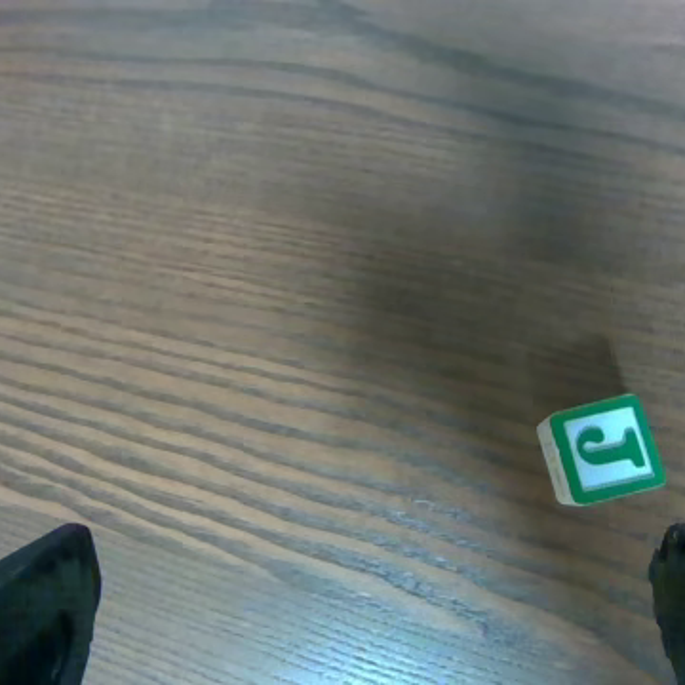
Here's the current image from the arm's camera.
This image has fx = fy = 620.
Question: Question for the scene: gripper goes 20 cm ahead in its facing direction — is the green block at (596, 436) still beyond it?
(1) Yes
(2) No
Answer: 2

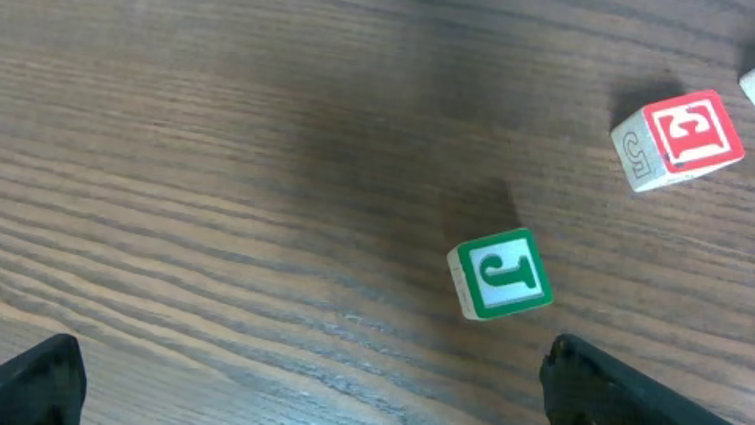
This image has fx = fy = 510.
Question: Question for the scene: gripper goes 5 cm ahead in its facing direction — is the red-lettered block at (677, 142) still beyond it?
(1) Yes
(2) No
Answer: 1

